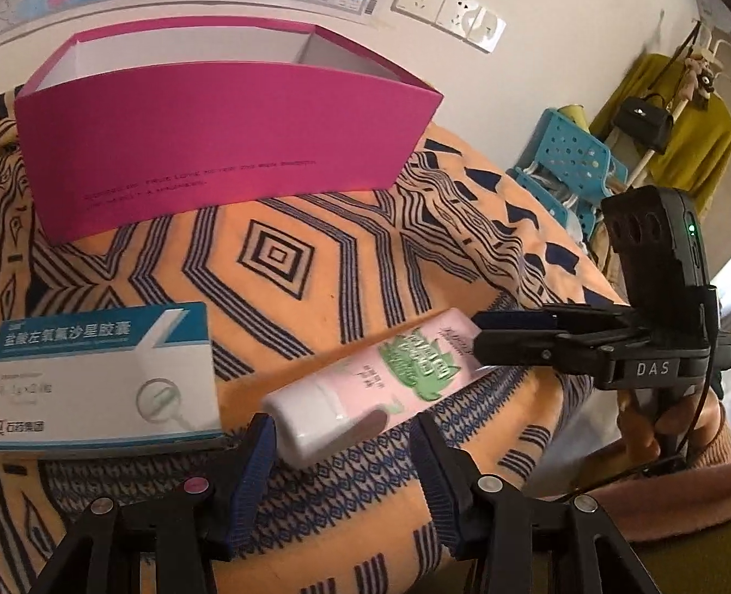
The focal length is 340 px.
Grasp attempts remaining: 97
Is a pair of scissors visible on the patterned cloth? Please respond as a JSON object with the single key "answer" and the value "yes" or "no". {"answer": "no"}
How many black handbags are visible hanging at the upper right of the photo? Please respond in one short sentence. There is one black handbag visible.
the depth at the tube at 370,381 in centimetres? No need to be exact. 13cm
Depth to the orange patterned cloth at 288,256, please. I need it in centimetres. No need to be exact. 20cm
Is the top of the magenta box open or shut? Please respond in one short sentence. The top of the magenta box is open.
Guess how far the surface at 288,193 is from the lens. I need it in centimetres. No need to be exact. 24cm
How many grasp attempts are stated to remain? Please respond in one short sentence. There are 97 grasp attempts remaining.
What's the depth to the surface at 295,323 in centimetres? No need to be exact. 17cm
